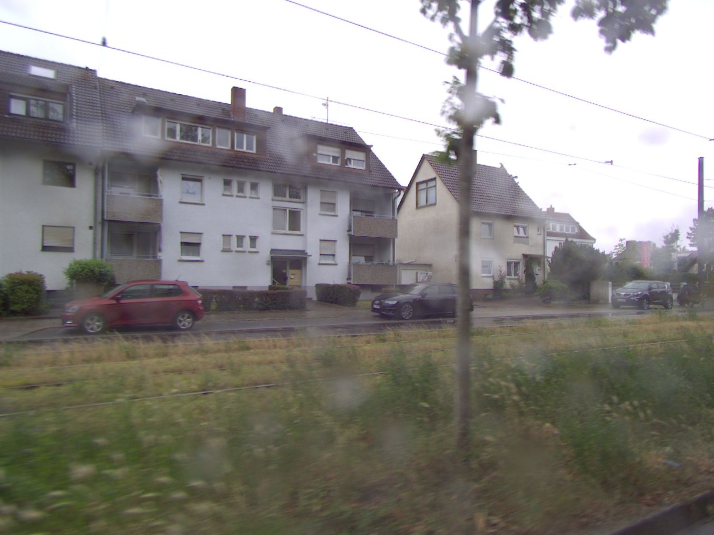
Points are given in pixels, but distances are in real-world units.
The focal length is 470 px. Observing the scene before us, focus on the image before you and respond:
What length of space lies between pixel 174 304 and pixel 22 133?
11.2 meters

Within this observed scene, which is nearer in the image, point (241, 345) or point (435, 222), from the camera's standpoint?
point (241, 345)

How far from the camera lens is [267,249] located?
25544 millimetres

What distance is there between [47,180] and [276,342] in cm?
1604

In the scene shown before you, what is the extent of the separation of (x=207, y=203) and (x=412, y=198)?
61.9 feet

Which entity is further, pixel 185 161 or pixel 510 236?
pixel 510 236

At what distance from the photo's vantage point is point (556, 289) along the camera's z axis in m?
30.6

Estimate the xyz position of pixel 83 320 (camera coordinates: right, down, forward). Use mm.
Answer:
(-7741, 1431, 13308)

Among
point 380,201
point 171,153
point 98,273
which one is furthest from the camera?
point 380,201

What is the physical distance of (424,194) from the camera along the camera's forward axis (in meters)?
36.9

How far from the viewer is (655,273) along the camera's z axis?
37.6m

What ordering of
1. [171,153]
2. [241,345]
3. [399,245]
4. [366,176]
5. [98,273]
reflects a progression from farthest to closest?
[399,245]
[366,176]
[171,153]
[98,273]
[241,345]

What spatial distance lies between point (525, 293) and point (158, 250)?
78.2 ft

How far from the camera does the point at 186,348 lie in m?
9.42

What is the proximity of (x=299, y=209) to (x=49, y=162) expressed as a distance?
1262cm

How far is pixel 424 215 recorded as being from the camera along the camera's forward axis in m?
36.8

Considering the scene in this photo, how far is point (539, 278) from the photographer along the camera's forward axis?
37158mm

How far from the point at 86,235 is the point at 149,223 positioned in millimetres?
3122

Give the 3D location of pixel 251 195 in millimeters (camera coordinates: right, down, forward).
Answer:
(-5636, -3666, 25087)

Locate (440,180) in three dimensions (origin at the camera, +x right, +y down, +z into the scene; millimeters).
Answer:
(6178, -6249, 35351)

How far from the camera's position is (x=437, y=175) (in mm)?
35653

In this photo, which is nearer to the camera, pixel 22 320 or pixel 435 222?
pixel 22 320

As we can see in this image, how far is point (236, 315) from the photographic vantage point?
17.0 m
